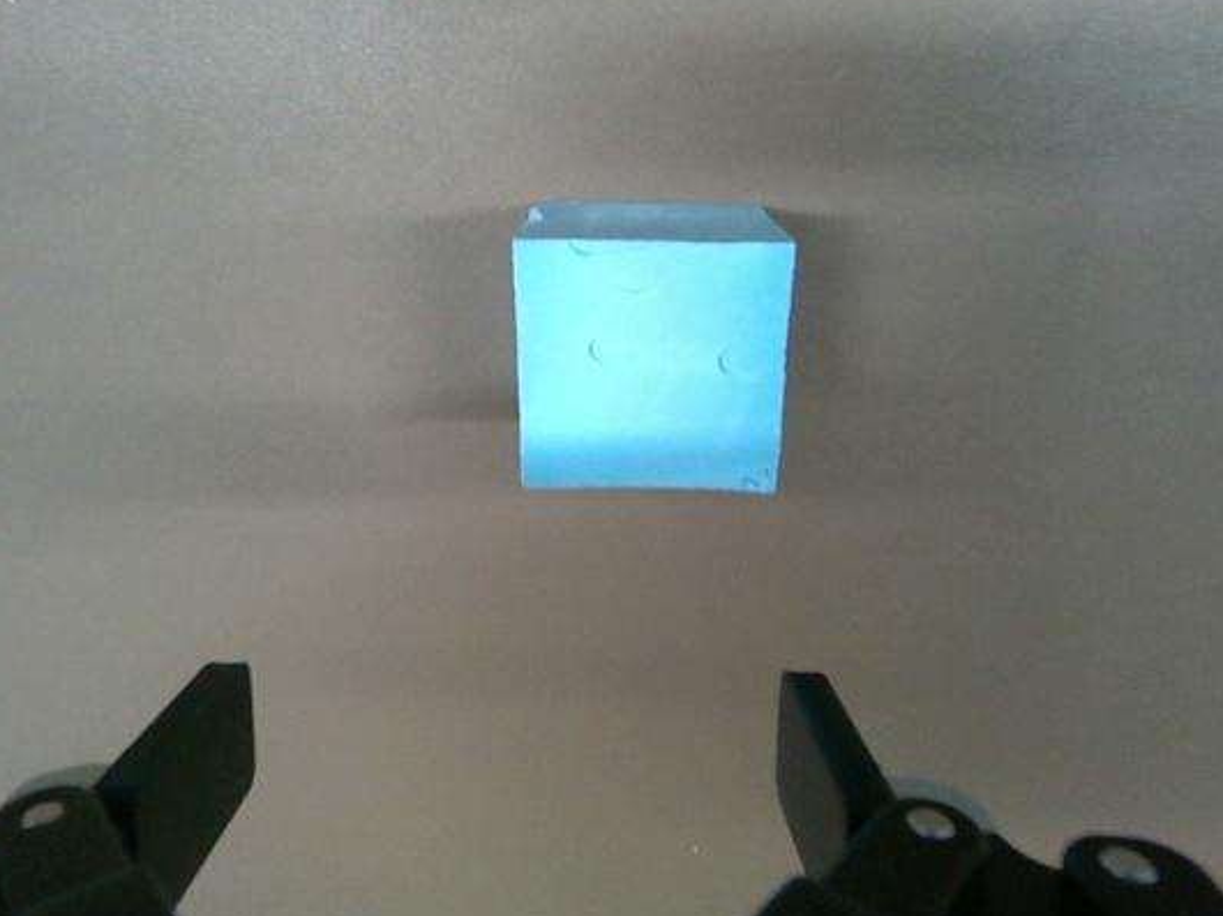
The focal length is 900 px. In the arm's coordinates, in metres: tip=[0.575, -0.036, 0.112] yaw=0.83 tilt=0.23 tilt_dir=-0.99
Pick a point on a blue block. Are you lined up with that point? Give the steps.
Blue block: at (649, 305)
Spot straight below the gripper: (557, 480)
Error right in the picture ≈ 0.026 m
Error up in the picture ≈ 0.067 m
Picture right, in the arm's axes = (cos(yaw), sin(yaw)) = (cos(0.83), sin(0.83)) = (0.675, 0.738)
Picture up, in the arm's axes = (-sin(yaw), cos(yaw)) = (-0.738, 0.675)
Move = error right * picture right + error up * picture up = 0.026 * (0.675, 0.738) + 0.067 * (-0.738, 0.675) = (-0.032, 0.064) m
New position = tip + move = (0.575, -0.036) + (-0.032, 0.064) = (0.543, 0.028) m
Length of the move = sqrt((-0.032)^2 + 0.064^2) = 0.072 m
Lined up (within 0.02 m)? 0.072 >= 0.02, so no
